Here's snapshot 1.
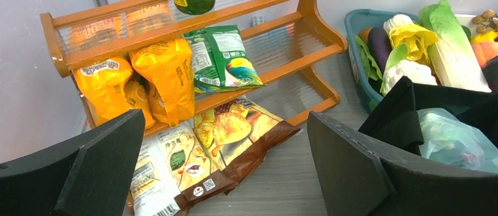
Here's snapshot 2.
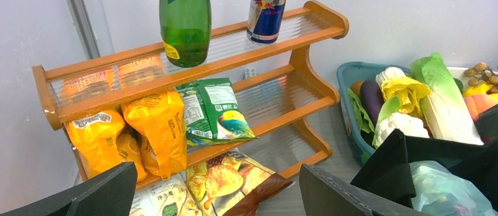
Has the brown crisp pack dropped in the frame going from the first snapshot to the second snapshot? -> yes
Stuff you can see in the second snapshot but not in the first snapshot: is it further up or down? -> up
